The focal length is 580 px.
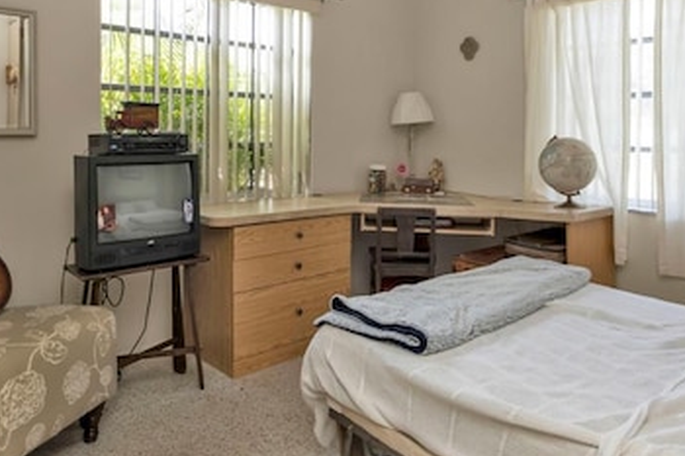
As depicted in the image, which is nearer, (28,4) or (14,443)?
(14,443)

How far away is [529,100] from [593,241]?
98 centimetres

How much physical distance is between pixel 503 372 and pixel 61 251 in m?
2.17

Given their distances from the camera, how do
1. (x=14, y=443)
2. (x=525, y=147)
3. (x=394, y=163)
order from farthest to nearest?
1. (x=394, y=163)
2. (x=525, y=147)
3. (x=14, y=443)

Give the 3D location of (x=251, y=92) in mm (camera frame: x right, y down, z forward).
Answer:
(-553, -834, 3442)

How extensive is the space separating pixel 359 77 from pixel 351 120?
0.32m

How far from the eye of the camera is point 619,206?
10.8 feet

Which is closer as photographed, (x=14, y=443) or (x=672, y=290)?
(x=14, y=443)

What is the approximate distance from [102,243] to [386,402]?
1410 millimetres

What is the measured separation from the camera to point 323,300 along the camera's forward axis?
131 inches

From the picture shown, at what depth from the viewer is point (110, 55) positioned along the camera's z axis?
288 cm

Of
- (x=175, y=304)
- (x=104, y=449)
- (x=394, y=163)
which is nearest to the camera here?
(x=104, y=449)

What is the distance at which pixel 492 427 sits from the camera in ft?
4.93

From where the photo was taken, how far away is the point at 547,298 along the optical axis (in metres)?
2.24

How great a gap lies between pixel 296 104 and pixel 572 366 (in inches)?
97.8

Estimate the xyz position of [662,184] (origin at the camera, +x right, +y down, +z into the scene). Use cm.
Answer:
(173, -24, 309)

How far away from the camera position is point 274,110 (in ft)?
11.7

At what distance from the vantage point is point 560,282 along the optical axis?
92.8 inches

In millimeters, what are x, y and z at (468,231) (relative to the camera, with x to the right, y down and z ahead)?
(723, 7, 3306)

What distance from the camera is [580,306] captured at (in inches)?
86.7

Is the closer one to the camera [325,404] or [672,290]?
[325,404]

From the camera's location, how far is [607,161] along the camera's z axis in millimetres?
3306

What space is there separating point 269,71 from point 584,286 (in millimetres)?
2187
